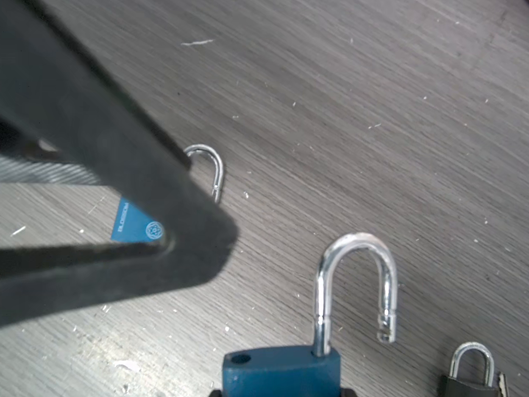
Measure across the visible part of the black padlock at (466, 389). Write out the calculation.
Actual size ≈ 3.6 cm
Edges: (439, 385), (499, 394)
Size in the image = sqrt((499 - 439)^2 + (394 - 385)^2) = 61 px
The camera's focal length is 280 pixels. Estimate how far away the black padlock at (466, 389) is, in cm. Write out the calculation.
Distance = focal length * actual size / size in the image = 280 * 3.6 / 61 = 16.5 cm
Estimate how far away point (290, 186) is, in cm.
19.5
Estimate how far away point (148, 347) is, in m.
0.18
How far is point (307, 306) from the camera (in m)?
0.19
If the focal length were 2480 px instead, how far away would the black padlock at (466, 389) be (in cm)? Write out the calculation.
Distance = focal length * actual size / size in the image = 2480 * 3.6 / 61 = 146.4 cm
